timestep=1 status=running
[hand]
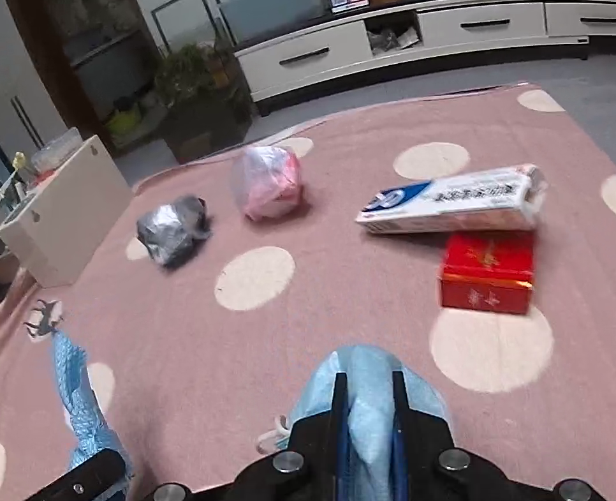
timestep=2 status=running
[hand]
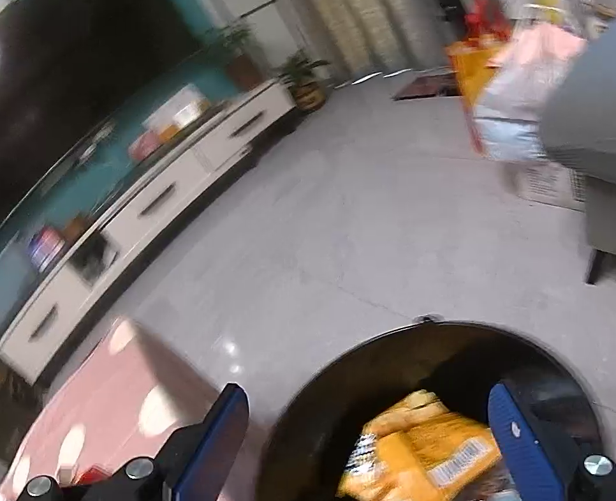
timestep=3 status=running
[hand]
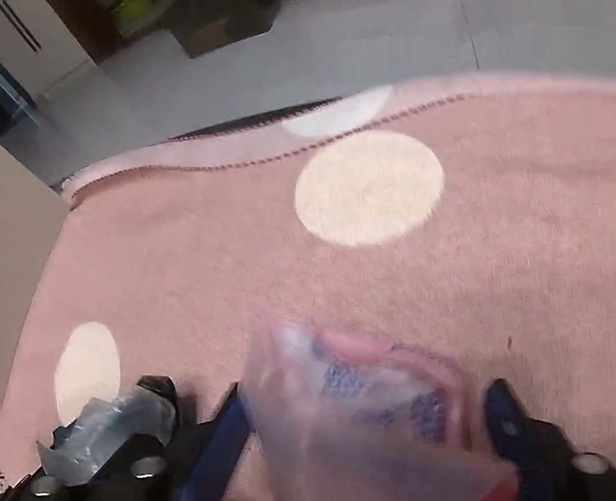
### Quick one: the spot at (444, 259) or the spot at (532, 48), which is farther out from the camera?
spot at (532, 48)

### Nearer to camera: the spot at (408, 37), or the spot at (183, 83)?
spot at (408, 37)

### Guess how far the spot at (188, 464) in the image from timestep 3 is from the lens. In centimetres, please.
7.8

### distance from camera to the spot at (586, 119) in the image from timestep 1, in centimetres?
103.7

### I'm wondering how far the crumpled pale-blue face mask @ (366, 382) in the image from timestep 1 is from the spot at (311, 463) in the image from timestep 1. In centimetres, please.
3.3

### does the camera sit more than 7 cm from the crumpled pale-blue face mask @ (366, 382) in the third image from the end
Yes.

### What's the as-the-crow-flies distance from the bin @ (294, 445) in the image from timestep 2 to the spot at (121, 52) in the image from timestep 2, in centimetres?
217.4

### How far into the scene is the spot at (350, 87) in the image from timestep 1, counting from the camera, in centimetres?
177.0

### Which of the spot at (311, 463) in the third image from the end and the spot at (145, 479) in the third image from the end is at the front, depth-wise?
spot at (311, 463) in the third image from the end

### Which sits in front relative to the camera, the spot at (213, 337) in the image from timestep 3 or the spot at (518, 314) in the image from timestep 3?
spot at (518, 314) in the image from timestep 3

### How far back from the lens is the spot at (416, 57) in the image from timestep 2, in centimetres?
202.4

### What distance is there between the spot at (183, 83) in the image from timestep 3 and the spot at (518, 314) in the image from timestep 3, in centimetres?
146.6

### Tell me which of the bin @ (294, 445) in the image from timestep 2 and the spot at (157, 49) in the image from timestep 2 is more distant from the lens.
spot at (157, 49) in the image from timestep 2

